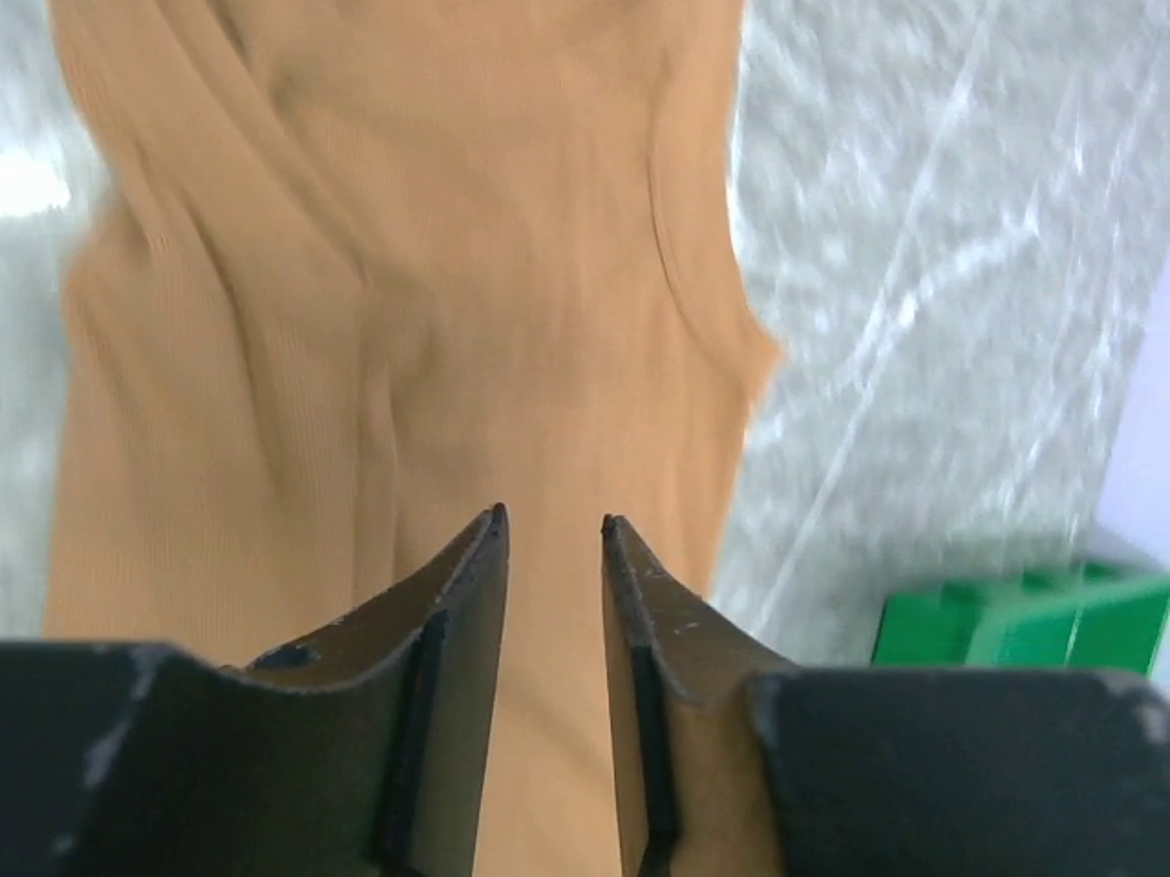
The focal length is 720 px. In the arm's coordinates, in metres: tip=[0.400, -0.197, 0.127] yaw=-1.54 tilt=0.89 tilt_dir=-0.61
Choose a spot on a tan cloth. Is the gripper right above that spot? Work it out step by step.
Tan cloth: at (404, 278)
Where the gripper would land: (366, 438)
Error right in the image: about 0.015 m
Error up in the image: about 0.052 m
Image right, in the arm's axes = (cos(yaw), sin(yaw)) = (cos(-1.54), sin(-1.54)) = (0.031, -1.000)
Image up, in the arm's axes = (-sin(yaw), cos(yaw)) = (1.000, 0.031)
Move = error right * image right + error up * image up = 0.015 * (0.031, -1.000) + 0.052 * (1.000, 0.031) = (0.052, -0.013) m
New position = tip + move = (0.400, -0.197) + (0.052, -0.013) = (0.452, -0.210) m
Distance to move = sqrt(0.052^2 + (-0.013)^2) = 0.054 m
Lined up (within 0.02 m)? 0.054 >= 0.02, so no
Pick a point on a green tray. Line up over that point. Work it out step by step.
Green tray: at (1021, 607)
Where the gripper would land: (366, 438)
Error right in the image: about 0.372 m
Error up in the image: about -0.137 m
Image right, in the arm's axes = (cos(yaw), sin(yaw)) = (cos(-1.54), sin(-1.54)) = (0.031, -1.000)
Image up, in the arm's axes = (-sin(yaw), cos(yaw)) = (1.000, 0.031)
Move = error right * image right + error up * image up = 0.372 * (0.031, -1.000) + (-0.137) * (1.000, 0.031) = (-0.125, -0.376) m
New position = tip + move = (0.400, -0.197) + (-0.125, -0.376) = (0.275, -0.573) m
Distance to move = sqrt((-0.125)^2 + (-0.376)^2) = 0.396 m
Lined up already (within 0.02 m)? 0.396 >= 0.02, so no
